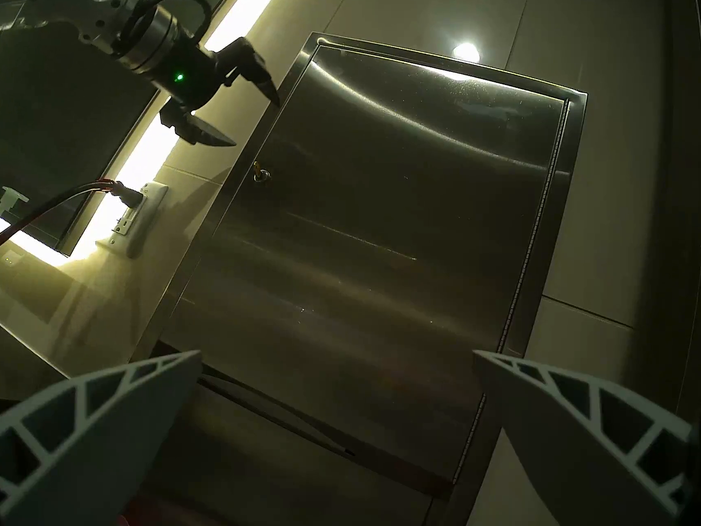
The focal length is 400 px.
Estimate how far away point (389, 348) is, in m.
0.450
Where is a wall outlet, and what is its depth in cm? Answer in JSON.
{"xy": [129, 234], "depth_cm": 55.7}
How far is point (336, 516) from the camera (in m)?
0.410
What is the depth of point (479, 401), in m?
0.414
